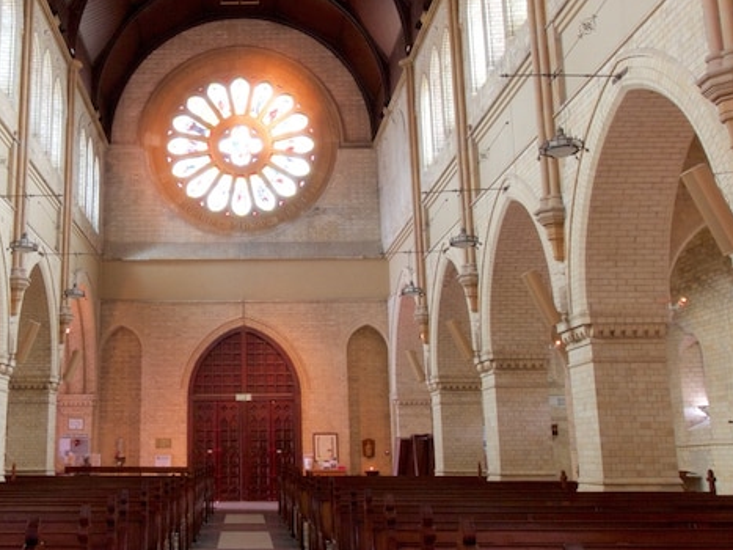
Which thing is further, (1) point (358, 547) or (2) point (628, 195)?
(2) point (628, 195)

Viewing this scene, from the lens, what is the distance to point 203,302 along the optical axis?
72.7ft

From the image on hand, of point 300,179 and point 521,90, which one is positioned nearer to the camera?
point 521,90

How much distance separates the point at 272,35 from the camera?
24158 millimetres

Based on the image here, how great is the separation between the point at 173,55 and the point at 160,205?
13.9 ft

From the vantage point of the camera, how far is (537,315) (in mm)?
14811

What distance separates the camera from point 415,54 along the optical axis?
19209 mm

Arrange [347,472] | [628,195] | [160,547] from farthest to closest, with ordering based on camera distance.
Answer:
[347,472]
[628,195]
[160,547]

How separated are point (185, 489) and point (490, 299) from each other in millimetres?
6035

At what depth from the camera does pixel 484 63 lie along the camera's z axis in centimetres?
1500

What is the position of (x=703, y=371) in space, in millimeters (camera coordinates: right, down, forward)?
(6216, 1847, 17123)

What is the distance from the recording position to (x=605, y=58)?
33.9ft

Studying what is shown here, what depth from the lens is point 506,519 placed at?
5855 mm

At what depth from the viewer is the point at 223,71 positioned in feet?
78.1

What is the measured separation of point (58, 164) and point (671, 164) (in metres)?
12.0

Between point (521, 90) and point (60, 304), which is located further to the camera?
point (60, 304)

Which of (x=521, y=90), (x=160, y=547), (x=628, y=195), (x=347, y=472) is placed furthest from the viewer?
(x=347, y=472)

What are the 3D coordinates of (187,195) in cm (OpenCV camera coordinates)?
(-487, -215, 2296)

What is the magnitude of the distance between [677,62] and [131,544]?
6.65 m

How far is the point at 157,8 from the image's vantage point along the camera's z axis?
2244cm

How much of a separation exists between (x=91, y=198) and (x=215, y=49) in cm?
577

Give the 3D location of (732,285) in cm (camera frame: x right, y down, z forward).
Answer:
(623, 22, 1600)

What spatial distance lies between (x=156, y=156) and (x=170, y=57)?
2.85 metres
